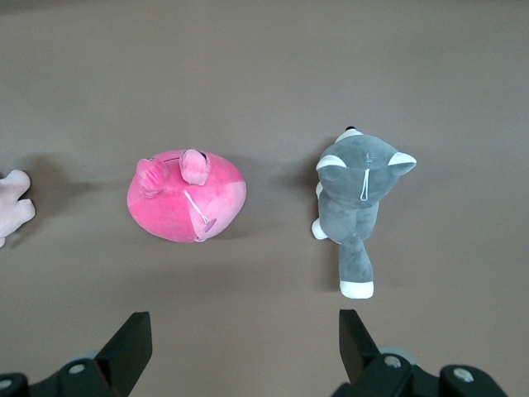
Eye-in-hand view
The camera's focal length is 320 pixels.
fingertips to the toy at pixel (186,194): 0.32 meters
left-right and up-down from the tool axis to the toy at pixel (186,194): left: 0.10 meters, up: 0.03 meters
